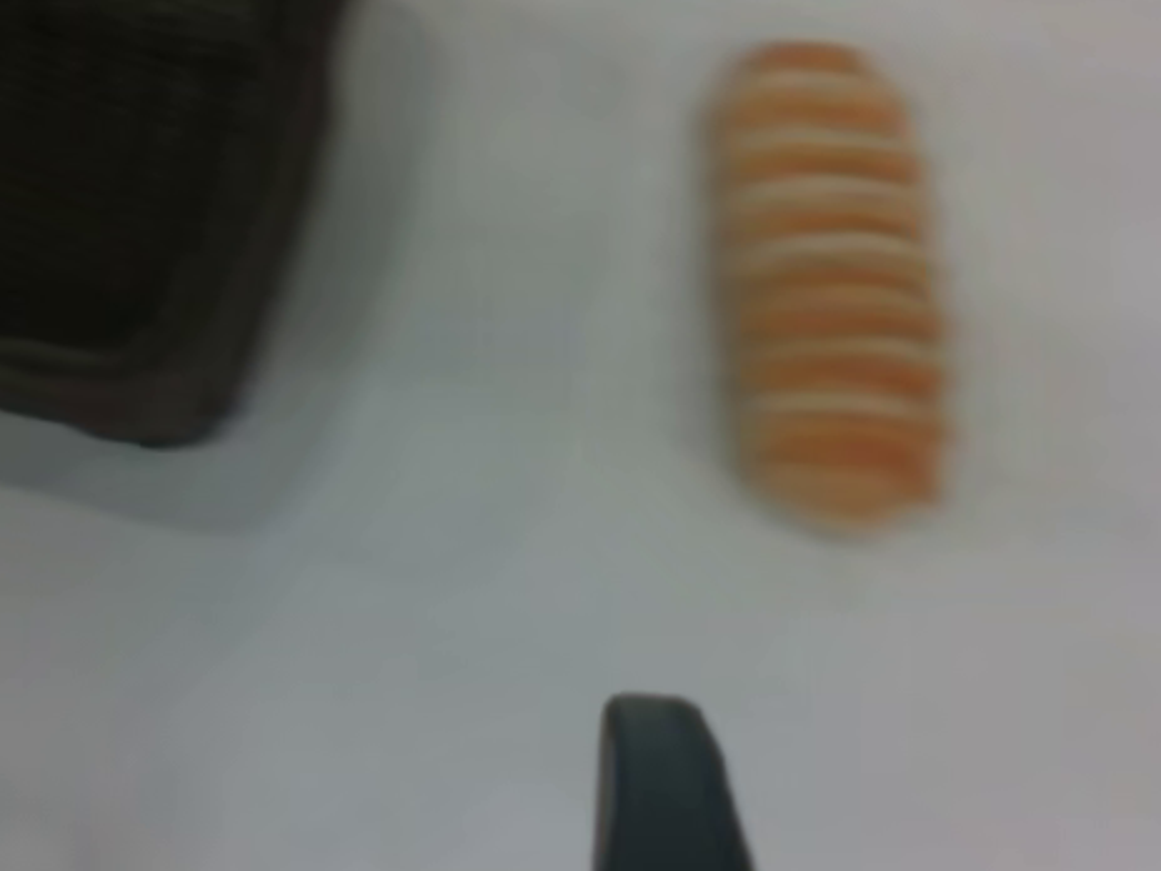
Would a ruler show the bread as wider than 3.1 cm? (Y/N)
Y
